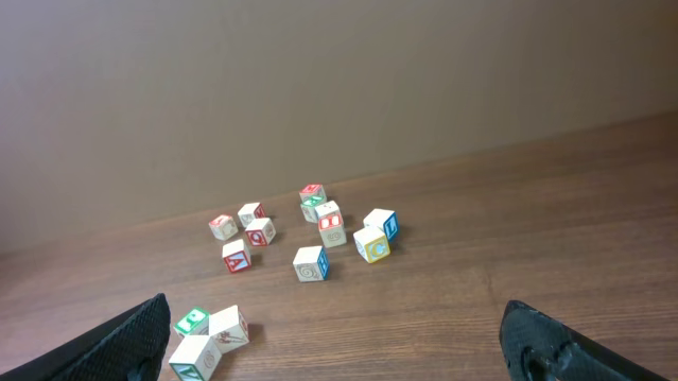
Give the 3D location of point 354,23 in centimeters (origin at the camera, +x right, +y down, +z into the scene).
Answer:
(2.4, -25.4, 52.4)

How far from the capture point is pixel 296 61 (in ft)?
1.824

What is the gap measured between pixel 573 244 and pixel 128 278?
59.8cm

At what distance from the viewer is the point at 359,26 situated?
20.66 inches

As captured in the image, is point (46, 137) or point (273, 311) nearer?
point (273, 311)

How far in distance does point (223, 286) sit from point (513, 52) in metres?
0.540

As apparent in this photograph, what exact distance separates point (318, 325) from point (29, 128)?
0.700m

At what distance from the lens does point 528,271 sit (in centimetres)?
33.1

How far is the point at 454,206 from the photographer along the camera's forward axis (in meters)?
0.465

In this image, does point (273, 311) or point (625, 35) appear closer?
point (273, 311)

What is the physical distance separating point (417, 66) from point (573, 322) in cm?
41.1

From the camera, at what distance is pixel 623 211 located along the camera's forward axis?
1.213 ft

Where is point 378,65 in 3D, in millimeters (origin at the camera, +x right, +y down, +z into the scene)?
(63, -200, 549)

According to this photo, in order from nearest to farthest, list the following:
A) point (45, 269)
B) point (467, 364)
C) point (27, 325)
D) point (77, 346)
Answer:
point (77, 346), point (467, 364), point (27, 325), point (45, 269)

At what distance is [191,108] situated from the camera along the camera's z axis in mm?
606

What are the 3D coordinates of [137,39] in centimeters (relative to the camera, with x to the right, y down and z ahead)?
(-33.2, -24.9, 55.9)

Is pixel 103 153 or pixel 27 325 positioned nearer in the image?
pixel 27 325

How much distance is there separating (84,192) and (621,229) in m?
0.896

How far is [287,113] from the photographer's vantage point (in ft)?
1.958

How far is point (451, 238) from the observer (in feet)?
1.334

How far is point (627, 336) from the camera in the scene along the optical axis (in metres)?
0.253

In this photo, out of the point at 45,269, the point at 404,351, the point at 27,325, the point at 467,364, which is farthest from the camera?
the point at 45,269

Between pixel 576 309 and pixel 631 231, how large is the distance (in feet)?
0.408
